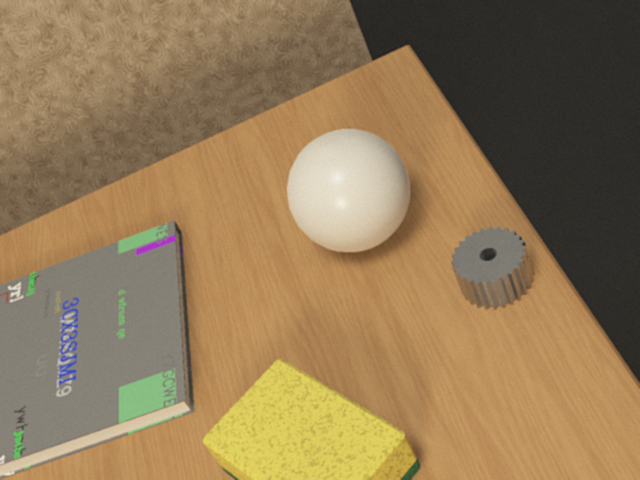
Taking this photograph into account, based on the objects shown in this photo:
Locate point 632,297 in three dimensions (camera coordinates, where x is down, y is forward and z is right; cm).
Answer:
(7.5, 139.2, 40.7)

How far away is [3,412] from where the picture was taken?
0.585 m

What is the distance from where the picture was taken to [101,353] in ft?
1.940

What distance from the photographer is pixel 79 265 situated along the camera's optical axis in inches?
25.66

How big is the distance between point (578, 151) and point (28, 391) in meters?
1.180

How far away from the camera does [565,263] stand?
4.822ft

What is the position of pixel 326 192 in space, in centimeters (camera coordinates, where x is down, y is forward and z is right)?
(-2.4, 54.9, 0.3)

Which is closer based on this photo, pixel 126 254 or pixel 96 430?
pixel 96 430

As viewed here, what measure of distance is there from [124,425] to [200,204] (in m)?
0.168

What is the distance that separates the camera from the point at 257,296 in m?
0.597

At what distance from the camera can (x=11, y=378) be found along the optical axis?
1.976 ft

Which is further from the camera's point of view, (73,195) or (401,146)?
(73,195)

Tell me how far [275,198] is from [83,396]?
16.7 centimetres

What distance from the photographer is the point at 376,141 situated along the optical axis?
1.850ft

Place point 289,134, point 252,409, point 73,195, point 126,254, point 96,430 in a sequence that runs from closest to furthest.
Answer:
1. point 252,409
2. point 96,430
3. point 126,254
4. point 289,134
5. point 73,195

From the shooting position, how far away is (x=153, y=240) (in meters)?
0.644

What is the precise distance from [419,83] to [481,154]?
0.087 meters
